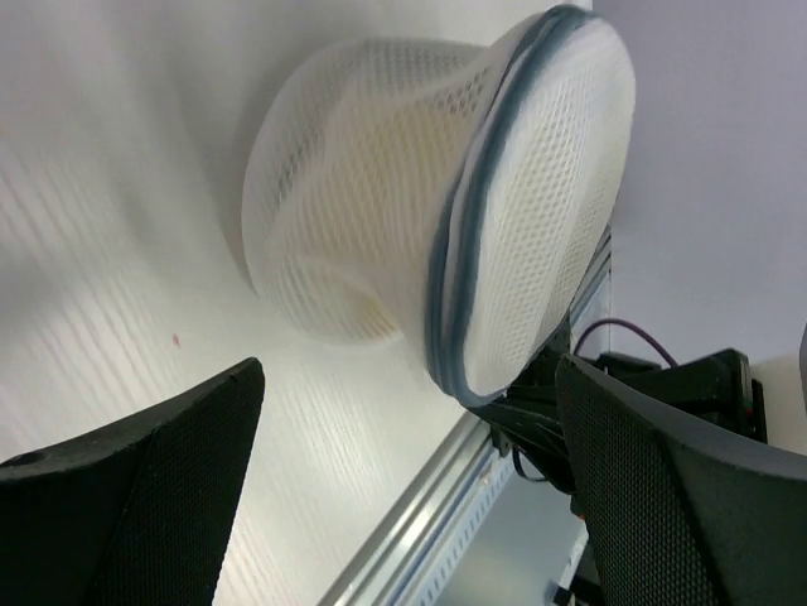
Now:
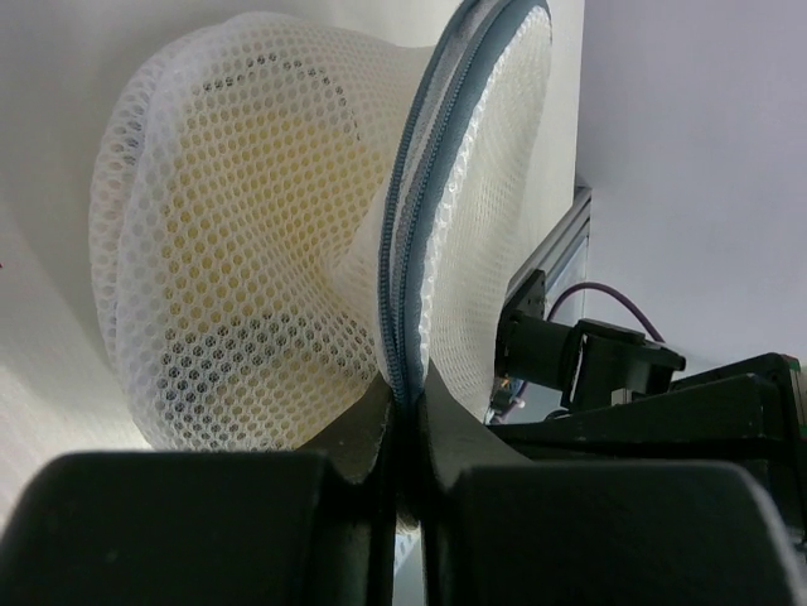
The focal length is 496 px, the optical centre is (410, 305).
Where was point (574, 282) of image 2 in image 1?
[599, 316]
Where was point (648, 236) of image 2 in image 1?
[668, 269]
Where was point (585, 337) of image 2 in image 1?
[607, 369]
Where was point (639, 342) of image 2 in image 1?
[657, 373]
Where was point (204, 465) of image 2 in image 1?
on the gripper
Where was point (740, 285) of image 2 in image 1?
[760, 313]
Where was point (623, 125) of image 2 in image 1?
[636, 170]
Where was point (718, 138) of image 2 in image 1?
[725, 178]
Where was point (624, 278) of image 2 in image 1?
[648, 308]
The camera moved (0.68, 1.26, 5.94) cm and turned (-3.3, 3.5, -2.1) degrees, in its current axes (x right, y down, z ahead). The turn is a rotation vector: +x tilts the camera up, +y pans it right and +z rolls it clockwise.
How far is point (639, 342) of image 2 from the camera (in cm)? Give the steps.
Same point in image 1: (657, 373)
Lens distortion: small
Corrected for the turn = (657, 373) rotated by (3.3, -3.5, 2.1) degrees = (617, 351)
Shift in x = 617 - 639 = -22 px
Pixels from centre = 617 - 410 = 207 px
Depth = (focal length · move right - pixels from centre · move ahead) / shift = (496 · 0.68 - 207 · 5.94) / (-22) = (337.28 - 1229.58) / (-22) = -892.3 / (-22) = 40.6 cm
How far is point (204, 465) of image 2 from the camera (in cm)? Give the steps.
Same point in image 1: it moves with the camera, so can't triangulate
Depth by eye ≈ 3.5 cm
